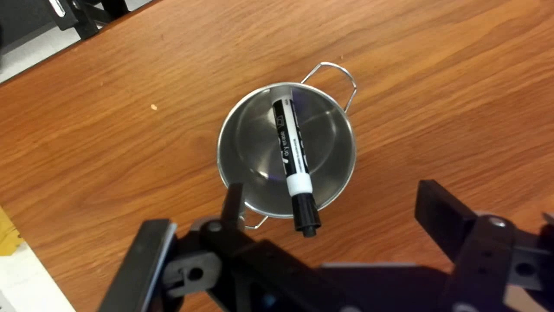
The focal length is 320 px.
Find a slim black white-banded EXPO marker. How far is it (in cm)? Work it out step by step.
Location: (299, 181)
Endpoints: (277, 86), (310, 236)
Apparent size = sqrt((310 - 277)^2 + (236 - 86)^2) = 154 px
Physical size ≈ 11.3 cm
Distance from the camera = focal length * physical size / apparent size = 320 * 11.3 / 154 = 23.5 cm
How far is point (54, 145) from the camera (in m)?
0.30
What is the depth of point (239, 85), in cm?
28.2
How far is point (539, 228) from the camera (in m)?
0.31
